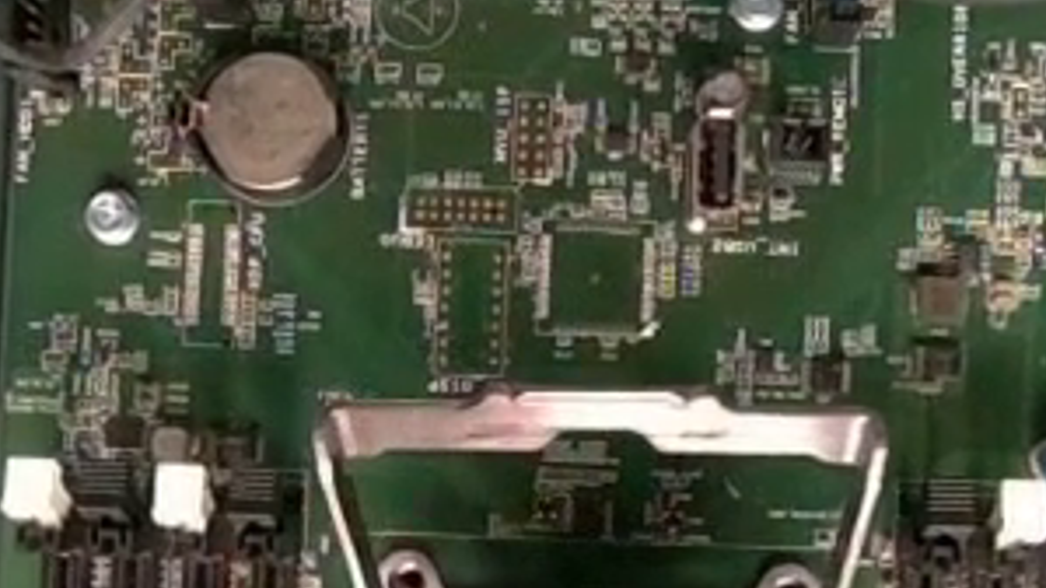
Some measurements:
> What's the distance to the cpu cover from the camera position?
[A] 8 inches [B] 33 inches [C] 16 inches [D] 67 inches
A
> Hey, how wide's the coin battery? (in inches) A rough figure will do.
1 inch.
